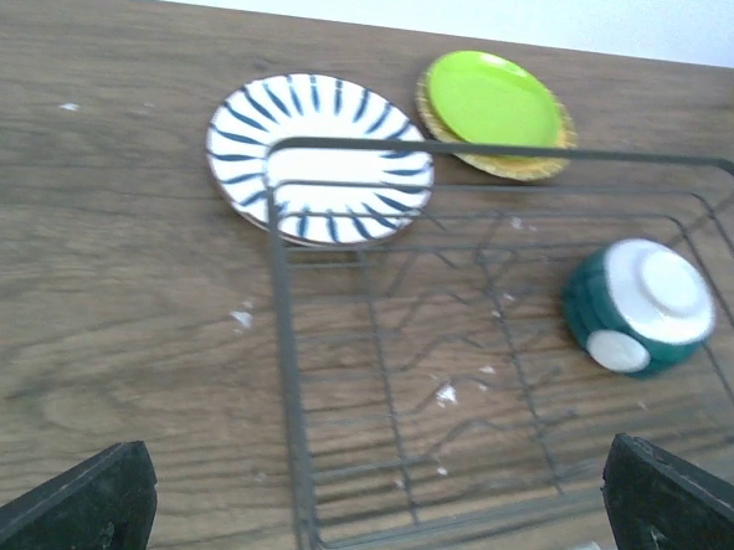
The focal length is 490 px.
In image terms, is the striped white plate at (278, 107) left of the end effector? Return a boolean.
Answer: True
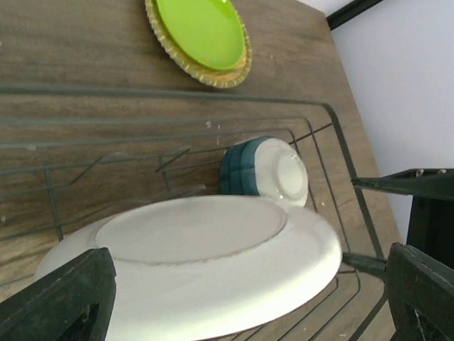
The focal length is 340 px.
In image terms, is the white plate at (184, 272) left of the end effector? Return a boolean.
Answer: True
